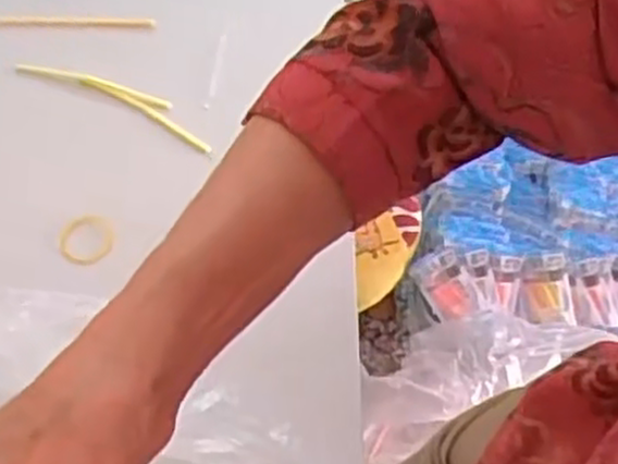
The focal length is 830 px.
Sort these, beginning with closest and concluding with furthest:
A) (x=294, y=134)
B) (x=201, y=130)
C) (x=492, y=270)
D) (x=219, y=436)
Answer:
(x=294, y=134), (x=219, y=436), (x=201, y=130), (x=492, y=270)

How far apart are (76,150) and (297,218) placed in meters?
0.315

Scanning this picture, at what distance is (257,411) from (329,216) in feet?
0.502

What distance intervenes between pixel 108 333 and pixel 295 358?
0.221 m

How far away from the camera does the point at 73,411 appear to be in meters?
0.242

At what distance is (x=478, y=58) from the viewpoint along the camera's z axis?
33.2 cm

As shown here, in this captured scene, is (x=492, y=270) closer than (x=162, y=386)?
No

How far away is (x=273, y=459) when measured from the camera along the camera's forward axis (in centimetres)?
42.2

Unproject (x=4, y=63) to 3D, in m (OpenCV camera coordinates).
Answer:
(-0.232, -0.128, 0.612)

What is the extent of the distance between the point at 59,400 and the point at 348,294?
0.842ft

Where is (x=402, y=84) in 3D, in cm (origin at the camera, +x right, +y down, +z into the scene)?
(3.7, -5.9, 33.5)

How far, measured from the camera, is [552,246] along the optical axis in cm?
114.3

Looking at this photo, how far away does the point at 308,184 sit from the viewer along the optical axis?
314mm

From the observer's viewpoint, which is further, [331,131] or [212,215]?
[331,131]

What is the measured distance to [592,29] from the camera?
0.955 feet

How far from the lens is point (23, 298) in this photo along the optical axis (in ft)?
1.320

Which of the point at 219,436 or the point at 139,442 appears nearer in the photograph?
the point at 139,442

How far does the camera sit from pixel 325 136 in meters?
0.320

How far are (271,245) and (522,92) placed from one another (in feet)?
0.374

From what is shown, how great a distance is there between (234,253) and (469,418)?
33.3 cm

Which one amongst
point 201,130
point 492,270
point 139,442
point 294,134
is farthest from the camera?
point 492,270

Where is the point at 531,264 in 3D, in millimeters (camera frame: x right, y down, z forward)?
(285, 40, 1108)

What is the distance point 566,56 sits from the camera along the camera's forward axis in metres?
0.301
